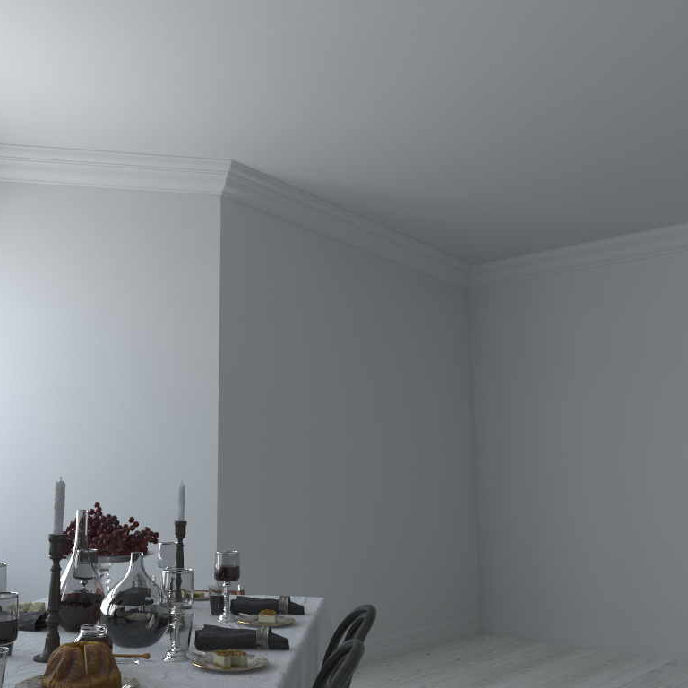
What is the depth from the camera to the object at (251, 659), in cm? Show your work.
Edge pixels: (192, 661), (267, 664)
Real size across the line of sight ≈ 18.0 cm
Size in pixels = √((267 - 192)² + (664 - 661)²) = 75 px
Focal length ≈ 790 px
Distance from the camera = focal length · real size / size in pixels = 790 · 18.0 / 75 = 189.6 cm
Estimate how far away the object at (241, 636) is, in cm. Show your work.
Edge pixels: (194, 639), (287, 638)
Real size across the line of sight ≈ 25.2 cm
Size in pixels = √((287 - 194)² + (639 - 638)²) = 93 px
Distance from the camera = focal length · real size / size in pixels = 790 · 25.2 / 93 = 214.1 cm
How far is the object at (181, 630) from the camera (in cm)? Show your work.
Edge pixels: (184, 610), (179, 651)
Real size across the line of sight ≈ 11.0 cm
Size in pixels = √((184 - 179)² + (651 - 610)²) = 41 px
Distance from the camera = focal length · real size / size in pixels = 790 · 11.0 / 41 = 212.0 cm
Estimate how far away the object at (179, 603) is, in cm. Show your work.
Edge pixels: (177, 568), (180, 660)
Real size across the line of sight ≈ 23.1 cm
Size in pixels = √((180 - 177)² + (660 - 568)²) = 92 px
Distance from the camera = focal length · real size / size in pixels = 790 · 23.1 / 92 = 198.4 cm
